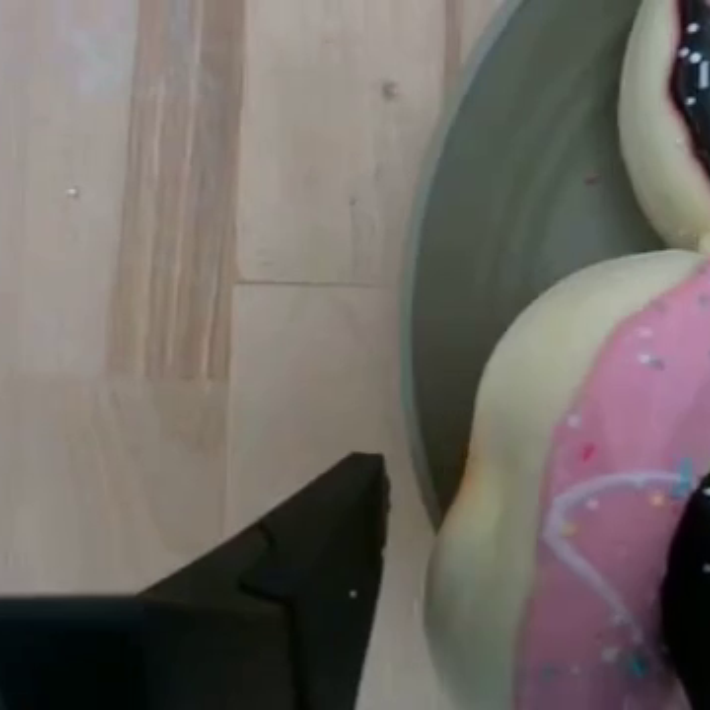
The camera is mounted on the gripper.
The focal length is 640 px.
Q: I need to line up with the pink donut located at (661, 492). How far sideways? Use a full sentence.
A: To be in line with the pink donut located at (661, 492), the fingertips should slide 1.5 cm to the right.
